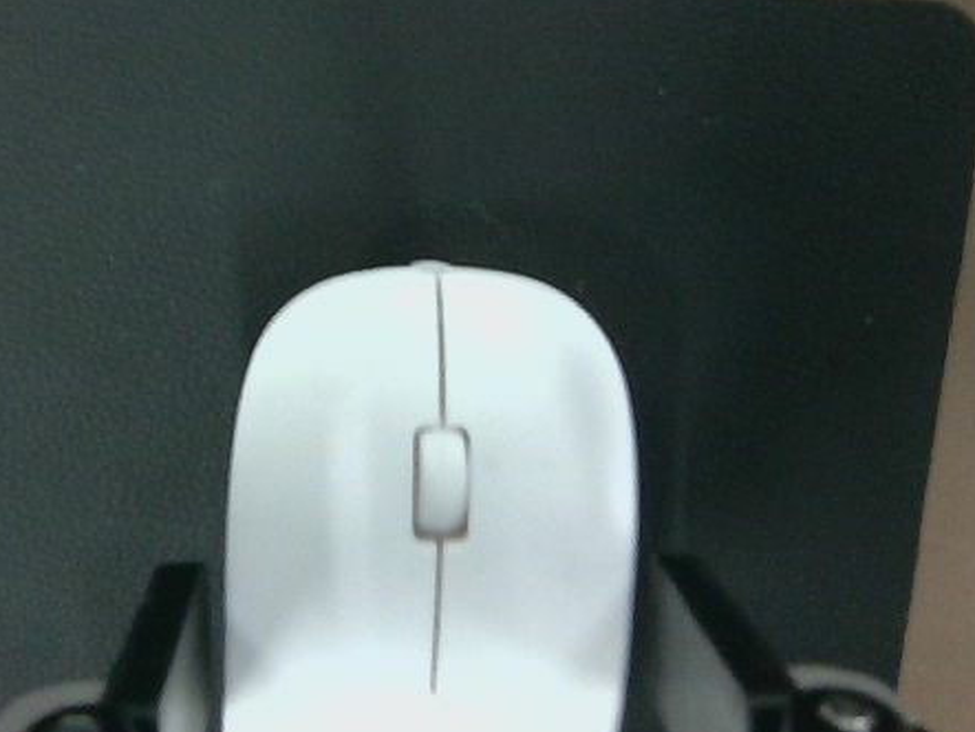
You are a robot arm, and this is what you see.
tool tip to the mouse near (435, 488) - 3.4 cm.
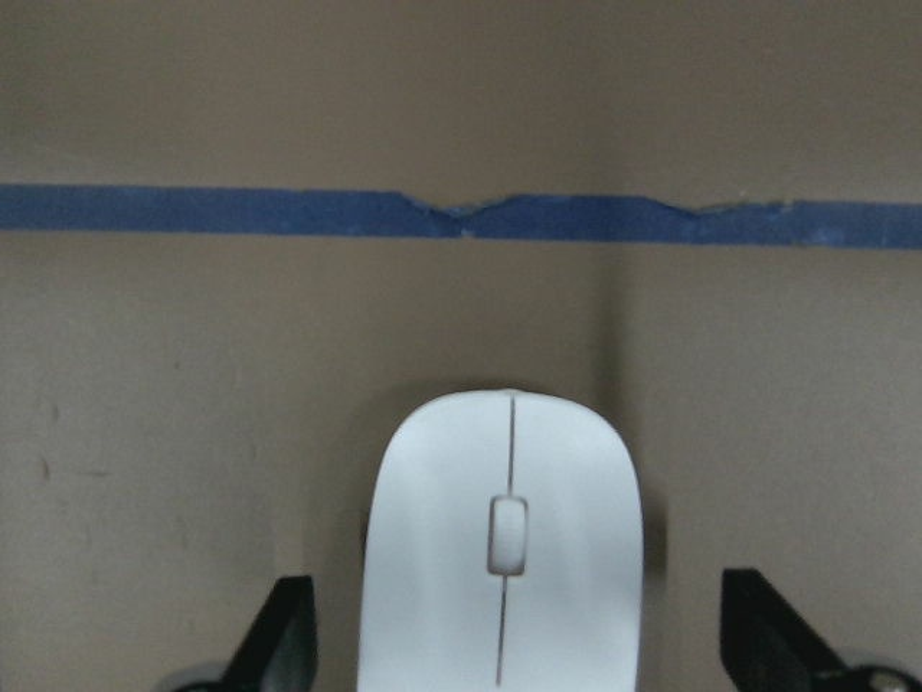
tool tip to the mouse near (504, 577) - 2.8 cm.
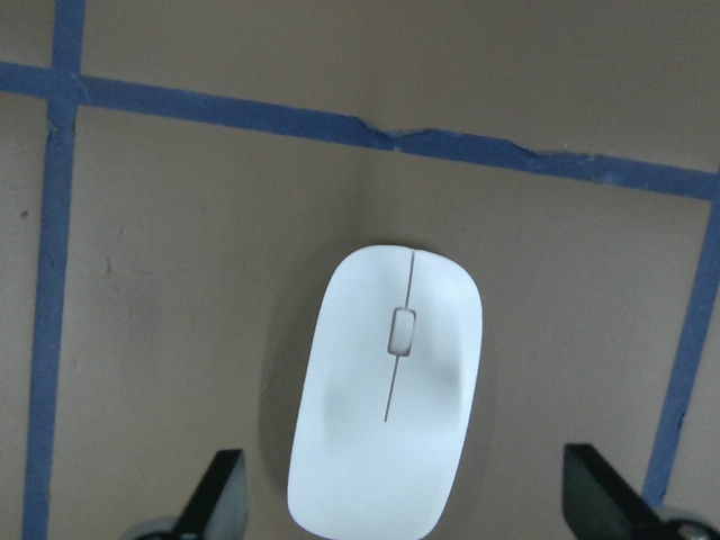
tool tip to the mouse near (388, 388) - 2.3 cm.
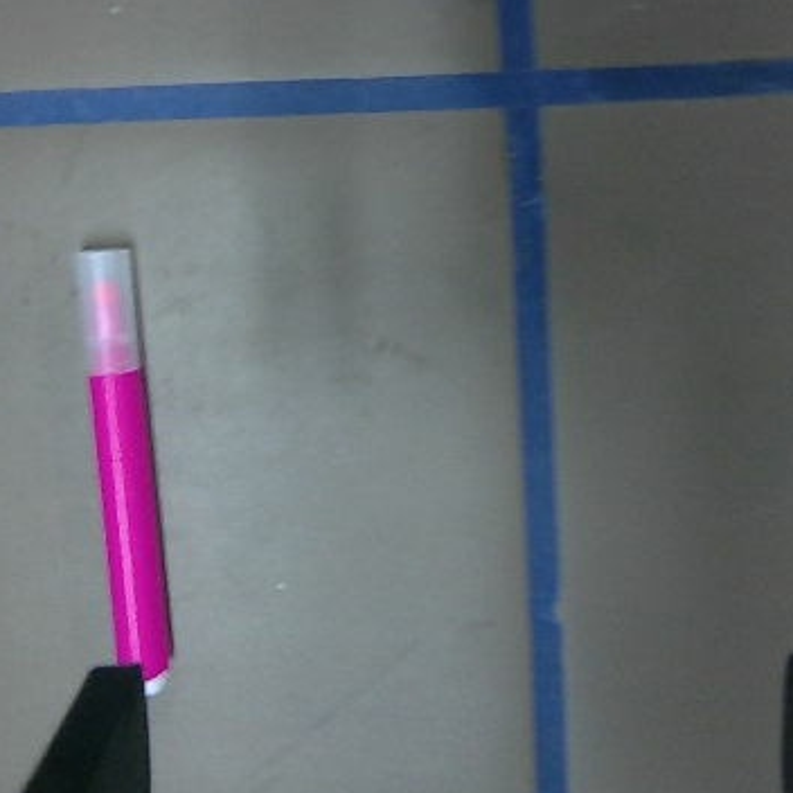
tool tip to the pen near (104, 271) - 18.0 cm.
